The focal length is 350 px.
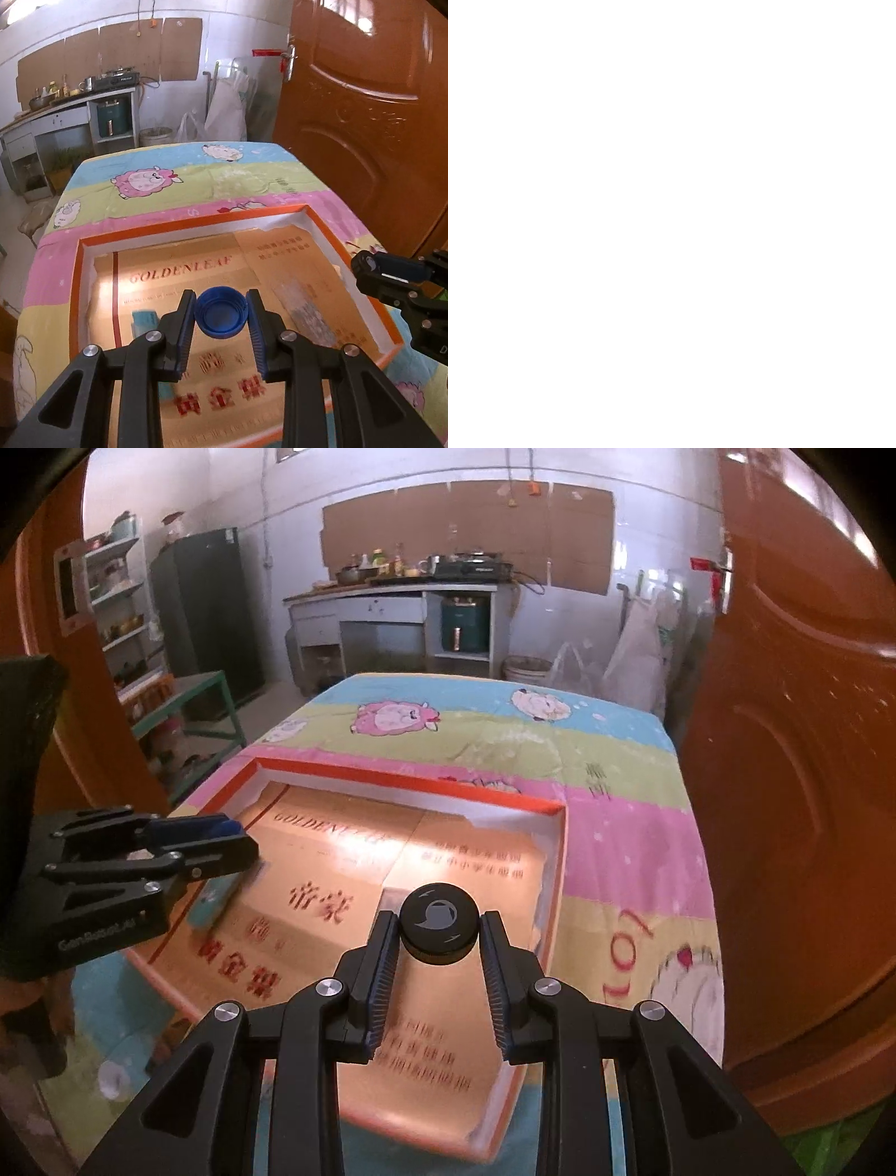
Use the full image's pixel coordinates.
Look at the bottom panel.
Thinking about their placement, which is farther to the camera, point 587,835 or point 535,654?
point 535,654

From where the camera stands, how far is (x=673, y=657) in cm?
101.1

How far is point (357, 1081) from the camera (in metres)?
0.142

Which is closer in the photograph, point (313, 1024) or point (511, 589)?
point (313, 1024)

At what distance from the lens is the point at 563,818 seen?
0.236m

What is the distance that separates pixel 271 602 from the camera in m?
2.032

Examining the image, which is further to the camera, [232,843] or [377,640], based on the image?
[377,640]

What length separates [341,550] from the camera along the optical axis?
164.0cm

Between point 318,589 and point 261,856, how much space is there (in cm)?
197.1

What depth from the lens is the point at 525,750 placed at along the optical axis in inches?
14.11

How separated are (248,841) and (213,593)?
106.41 inches

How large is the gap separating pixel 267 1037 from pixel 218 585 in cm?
284.8

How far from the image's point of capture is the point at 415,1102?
0.440 feet

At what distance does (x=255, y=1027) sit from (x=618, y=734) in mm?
461

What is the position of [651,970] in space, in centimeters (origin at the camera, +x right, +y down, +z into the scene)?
(13.3, 8.9, 17.8)

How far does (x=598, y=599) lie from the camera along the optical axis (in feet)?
4.596

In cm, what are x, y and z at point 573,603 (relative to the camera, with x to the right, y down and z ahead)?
(70.5, -122.0, 146.1)
